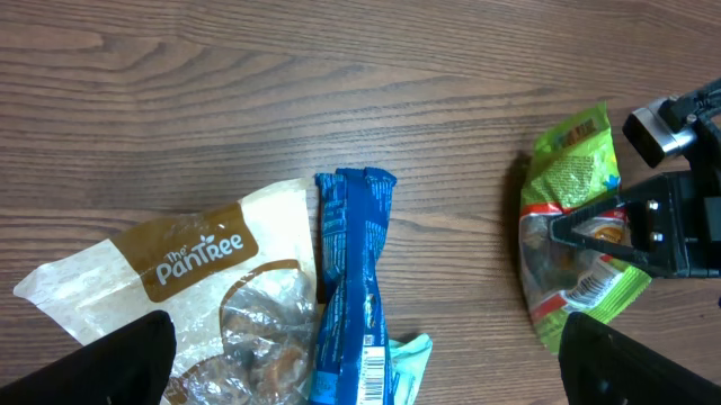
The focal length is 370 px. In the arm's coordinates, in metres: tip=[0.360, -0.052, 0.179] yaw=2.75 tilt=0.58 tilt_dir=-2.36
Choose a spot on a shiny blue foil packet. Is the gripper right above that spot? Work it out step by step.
Shiny blue foil packet: at (352, 371)
Going straight down, the gripper lands at: (302, 269)
Error right in the picture: about 0.029 m
Error up in the picture: about -0.059 m
Picture right, in the arm's axes = (cos(yaw), sin(yaw)) = (cos(2.75), sin(2.75)) = (-0.924, 0.382)
Picture up, in the arm's axes = (-sin(yaw), cos(yaw)) = (-0.382, -0.924)
Move = error right * picture right + error up * picture up = 0.029 * (-0.924, 0.382) + (-0.059) * (-0.382, -0.924) = (-0.004, 0.066) m
Goal = tip + move = (0.360, -0.052) + (-0.004, 0.066) = (0.356, 0.014) m
Distance to move = sqrt((-0.004)^2 + 0.066^2) = 0.066 m
Lined up (within 0.02 m)? 0.066 >= 0.02, so no
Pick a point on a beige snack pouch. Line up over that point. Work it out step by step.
Beige snack pouch: at (214, 266)
Going straight down, the gripper lands at: (302, 269)
Error right in the picture: about -0.055 m
Error up in the picture: about 0.003 m
Picture right, in the arm's axes = (cos(yaw), sin(yaw)) = (cos(2.75), sin(2.75)) = (-0.924, 0.382)
Picture up, in the arm's axes = (-sin(yaw), cos(yaw)) = (-0.382, -0.924)
Move = error right * picture right + error up * picture up = -0.055 * (-0.924, 0.382) + 0.003 * (-0.382, -0.924) = (0.050, -0.024) m
Goal = tip + move = (0.360, -0.052) + (0.050, -0.024) = (0.410, -0.076) m
Distance to move = sqrt(0.050^2 + (-0.024)^2) = 0.055 m
Lined up before moving (within 0.02 m)? 0.055 >= 0.02, so no
